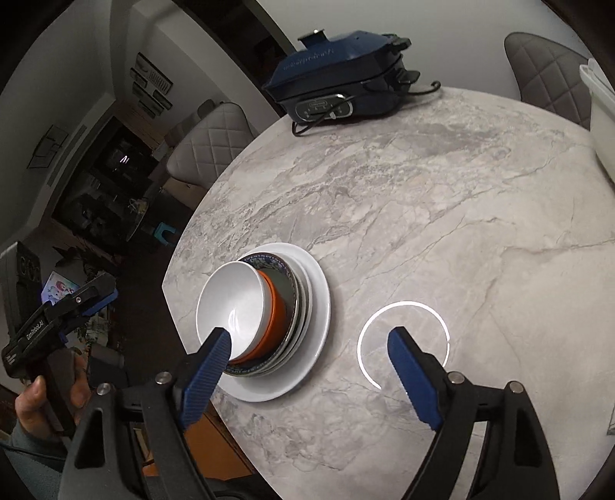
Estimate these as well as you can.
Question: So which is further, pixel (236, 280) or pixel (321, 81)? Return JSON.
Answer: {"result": "pixel (321, 81)"}

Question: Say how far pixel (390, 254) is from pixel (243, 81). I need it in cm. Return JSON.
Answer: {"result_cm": 229.3}

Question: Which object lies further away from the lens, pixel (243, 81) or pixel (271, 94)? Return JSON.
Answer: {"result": "pixel (243, 81)"}

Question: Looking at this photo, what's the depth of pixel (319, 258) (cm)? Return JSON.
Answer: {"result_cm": 32.1}

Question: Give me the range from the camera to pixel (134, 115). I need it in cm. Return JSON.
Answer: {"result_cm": 298.7}

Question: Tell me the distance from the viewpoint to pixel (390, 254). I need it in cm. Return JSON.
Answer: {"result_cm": 27.0}

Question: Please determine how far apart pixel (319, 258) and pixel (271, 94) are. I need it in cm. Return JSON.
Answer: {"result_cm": 44.4}

